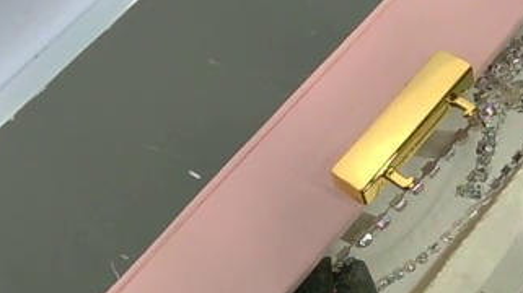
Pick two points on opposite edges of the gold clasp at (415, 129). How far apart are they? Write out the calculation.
Real size ≈ 3.2 cm
Endpoints: (354, 198), (470, 68)
Apparent size = √((470 − 354)² + (198 − 68)²) = 174 px
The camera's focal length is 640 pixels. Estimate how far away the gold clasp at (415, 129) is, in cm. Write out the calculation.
Distance from the camera = focal length × real size ÷ apparent size = 640 × 3.2 ÷ 174 = 11.8 cm
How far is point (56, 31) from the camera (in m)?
0.42
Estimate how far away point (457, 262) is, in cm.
23.9
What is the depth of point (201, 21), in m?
0.42
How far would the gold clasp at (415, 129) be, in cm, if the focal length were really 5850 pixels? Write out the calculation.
Distance from the camera = focal length × real size ÷ apparent size = 5850 × 3.2 ÷ 174 = 107.6 cm
